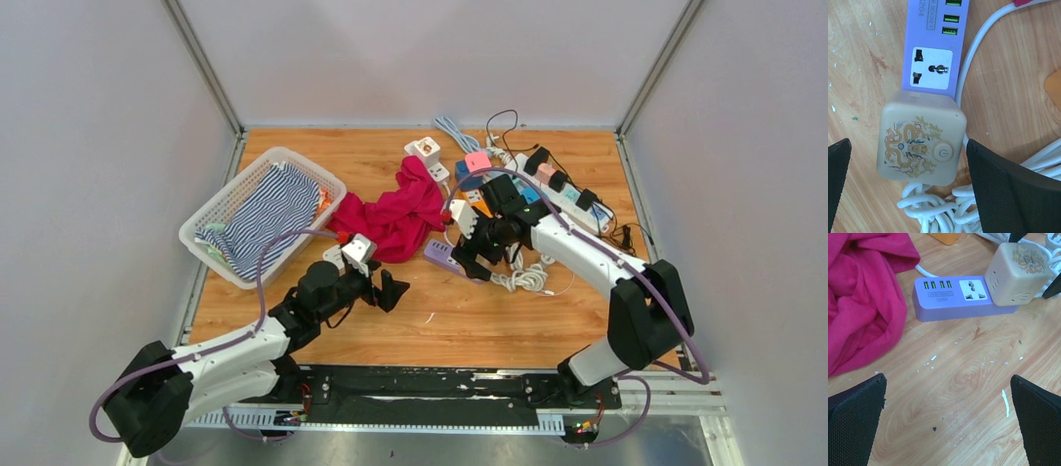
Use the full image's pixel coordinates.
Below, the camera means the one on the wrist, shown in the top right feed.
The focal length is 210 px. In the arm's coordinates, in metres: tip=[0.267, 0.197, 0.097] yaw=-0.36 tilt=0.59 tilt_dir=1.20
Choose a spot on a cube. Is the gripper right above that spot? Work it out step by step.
Cube: at (922, 145)
Where the gripper would land: (908, 142)
Error right in the picture ≈ 0.010 m
Error up in the picture ≈ 0.004 m
Picture right, in the arm's axes = (cos(yaw), sin(yaw)) = (cos(-0.36), sin(-0.36)) = (0.936, -0.352)
Picture up, in the arm's axes = (-sin(yaw), cos(yaw)) = (0.352, 0.936)
Move = error right × picture right + error up × picture up = 0.010 × (0.936, -0.352) + 0.004 × (0.352, 0.936) = (0.011, 0.000) m
Goal = tip + move = (0.267, 0.197) + (0.011, 0.000) = (0.278, 0.197) m
Length of the move = √(0.011² + 0.000²) = 0.011 m
Lined up (within 0.02 m)? 0.011 < 0.02, so yes
